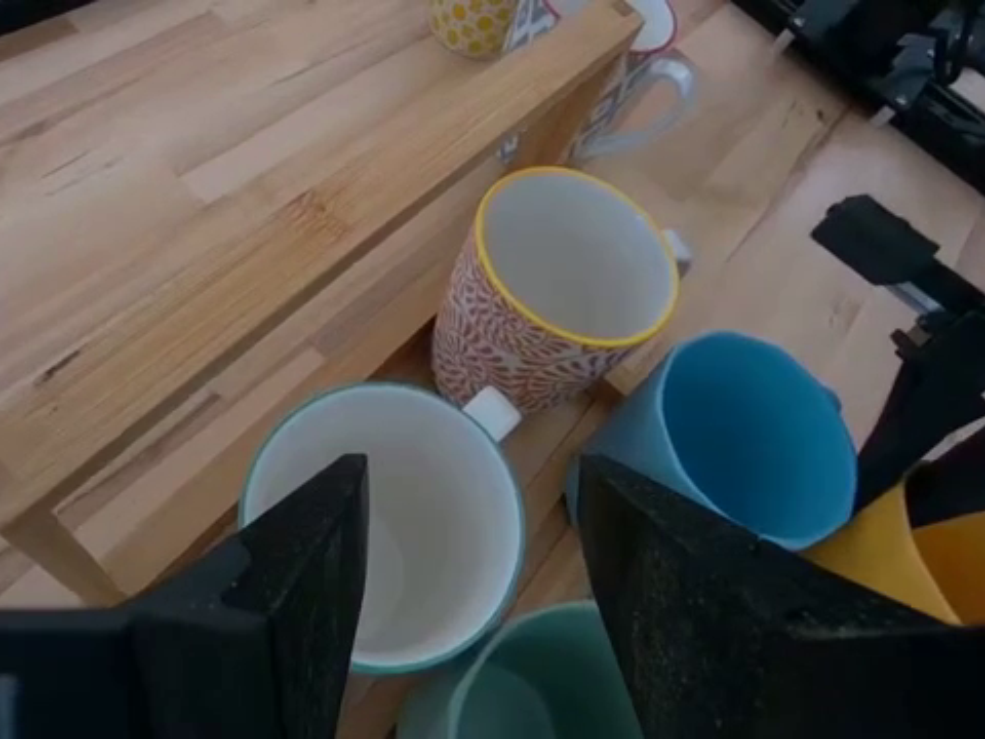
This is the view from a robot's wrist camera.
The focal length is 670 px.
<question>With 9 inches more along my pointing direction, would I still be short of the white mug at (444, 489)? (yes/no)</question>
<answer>no</answer>
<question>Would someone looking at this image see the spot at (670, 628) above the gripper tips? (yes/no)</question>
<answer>no</answer>
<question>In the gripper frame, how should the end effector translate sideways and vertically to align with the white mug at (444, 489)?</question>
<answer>left by 0.4 centimeters / down by 5.3 centimeters</answer>
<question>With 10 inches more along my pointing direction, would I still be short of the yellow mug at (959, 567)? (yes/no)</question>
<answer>no</answer>
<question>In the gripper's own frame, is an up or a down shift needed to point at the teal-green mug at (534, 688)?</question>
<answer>down</answer>
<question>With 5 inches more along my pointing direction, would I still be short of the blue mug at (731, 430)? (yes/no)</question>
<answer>yes</answer>
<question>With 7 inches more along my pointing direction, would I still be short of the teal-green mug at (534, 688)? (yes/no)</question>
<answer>no</answer>
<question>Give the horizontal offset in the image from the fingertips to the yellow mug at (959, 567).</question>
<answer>right by 21.1 centimeters</answer>
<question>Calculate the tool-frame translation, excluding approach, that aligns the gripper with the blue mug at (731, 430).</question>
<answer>right by 13.2 centimeters / down by 7.3 centimeters</answer>
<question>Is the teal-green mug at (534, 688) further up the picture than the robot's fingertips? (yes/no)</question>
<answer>no</answer>
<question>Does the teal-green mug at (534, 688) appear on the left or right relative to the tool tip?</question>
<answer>right</answer>
